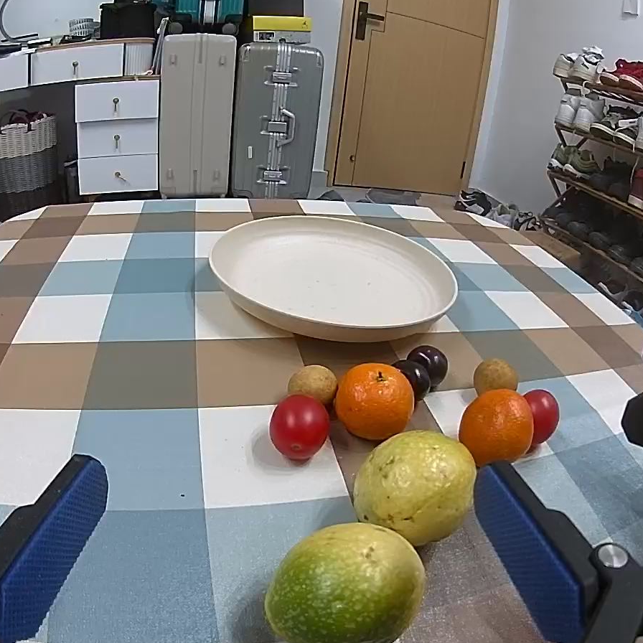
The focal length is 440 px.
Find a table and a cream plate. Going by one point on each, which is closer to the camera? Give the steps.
Table: at (102, 385), depth ≈ 27.3 cm
Cream plate: at (407, 306), depth ≈ 37.9 cm
Depths: 27.3 < 37.9
Closer to the camera: table
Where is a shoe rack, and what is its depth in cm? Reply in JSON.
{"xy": [626, 155], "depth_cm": 139.8}
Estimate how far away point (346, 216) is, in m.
0.606
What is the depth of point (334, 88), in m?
2.261
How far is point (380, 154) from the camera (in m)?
2.532
